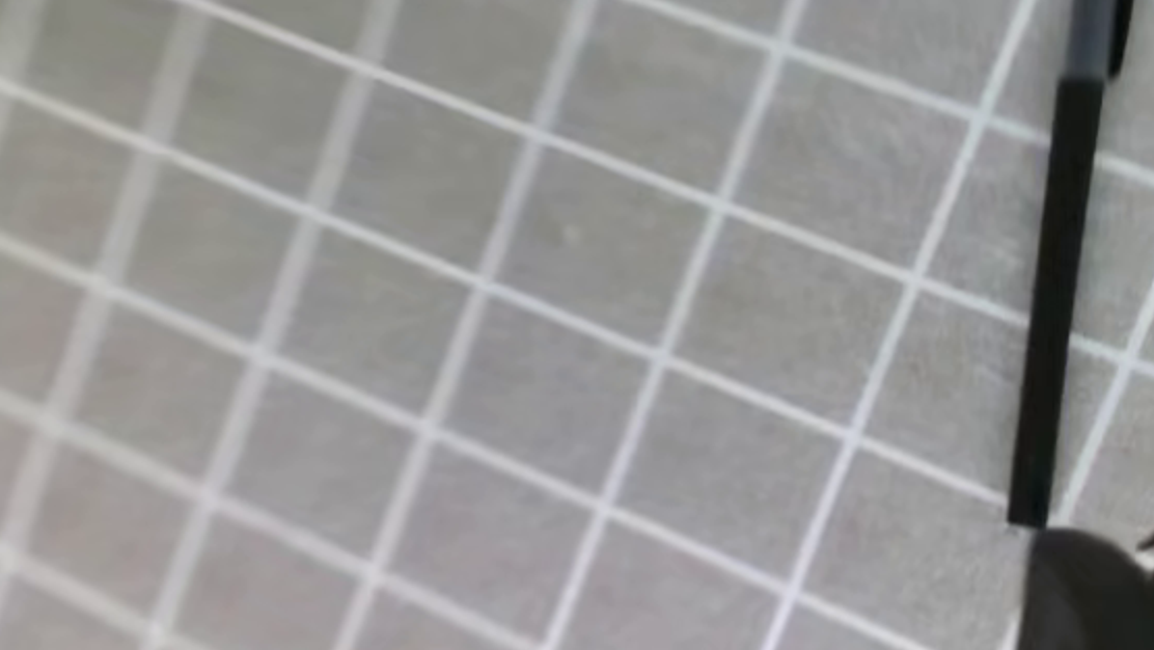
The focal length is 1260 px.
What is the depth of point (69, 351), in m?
0.323
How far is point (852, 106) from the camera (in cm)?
30.2
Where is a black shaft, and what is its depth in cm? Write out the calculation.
Location: (1078, 96)
Opposite edges: (1026, 524), (1081, 78)
Size in the image = sqrt((1081 - 1026)**2 + (524 - 78)**2) = 449 px
Physical size ~ 10.4 cm
Distance from the camera = focal length * physical size / size in the image = 1260 * 10.4 / 449 = 29.2 cm
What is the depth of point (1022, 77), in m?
0.300
